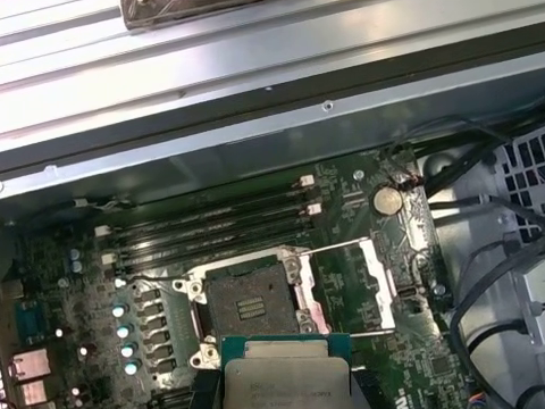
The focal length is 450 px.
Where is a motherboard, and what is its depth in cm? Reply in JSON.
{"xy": [325, 247], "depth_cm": 32.2}
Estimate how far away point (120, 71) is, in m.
0.362
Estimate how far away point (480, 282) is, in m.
0.273
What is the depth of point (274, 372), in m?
0.155
